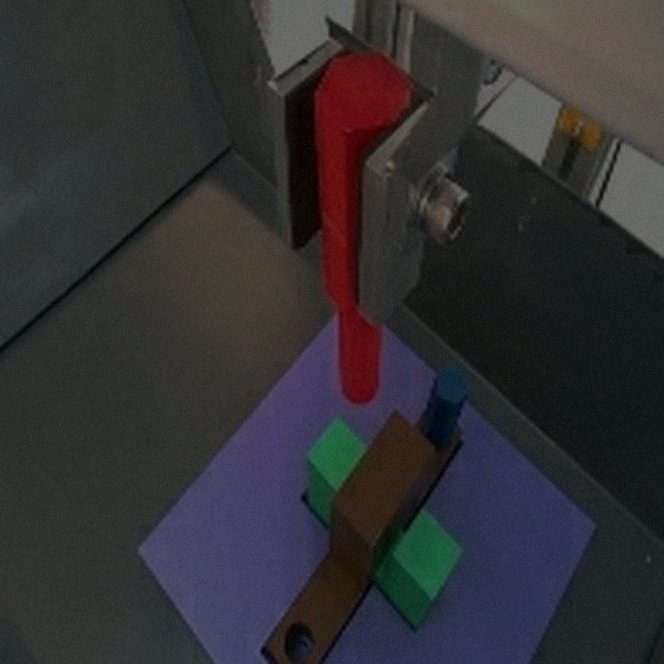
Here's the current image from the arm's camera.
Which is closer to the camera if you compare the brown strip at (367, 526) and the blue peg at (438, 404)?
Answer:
the brown strip
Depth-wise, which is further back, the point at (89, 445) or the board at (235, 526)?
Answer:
the point at (89, 445)
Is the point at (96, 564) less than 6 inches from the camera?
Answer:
no
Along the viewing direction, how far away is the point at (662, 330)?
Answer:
~13.9 inches
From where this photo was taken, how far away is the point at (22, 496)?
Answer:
~16.8 inches
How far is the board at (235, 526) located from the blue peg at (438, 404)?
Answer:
~6.1 inches
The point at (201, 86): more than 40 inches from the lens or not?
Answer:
no
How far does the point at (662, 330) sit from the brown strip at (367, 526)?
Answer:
~8.8 inches
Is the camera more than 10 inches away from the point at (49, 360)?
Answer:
yes
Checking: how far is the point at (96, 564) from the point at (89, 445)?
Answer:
~3.2 inches
